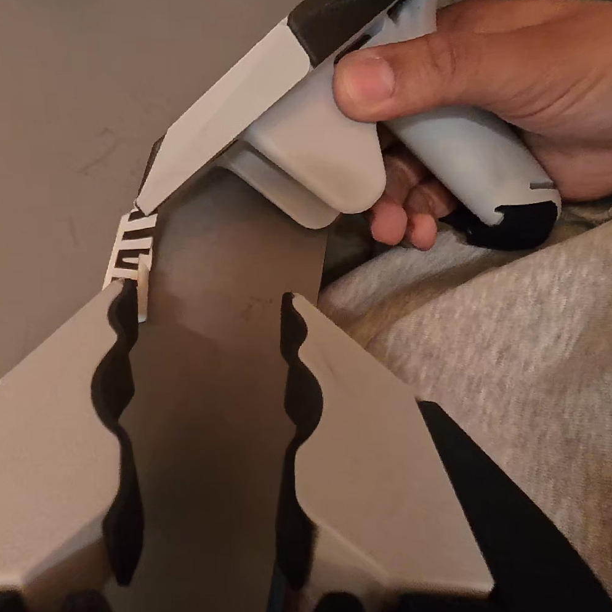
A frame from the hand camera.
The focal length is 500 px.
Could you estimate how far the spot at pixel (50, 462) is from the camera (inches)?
2.8
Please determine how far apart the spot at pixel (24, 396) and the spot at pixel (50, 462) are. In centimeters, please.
1.9
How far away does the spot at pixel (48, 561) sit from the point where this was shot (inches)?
2.2
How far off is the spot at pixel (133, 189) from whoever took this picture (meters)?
0.168
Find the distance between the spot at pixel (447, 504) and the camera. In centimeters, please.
7.6
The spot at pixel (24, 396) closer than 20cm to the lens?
Yes
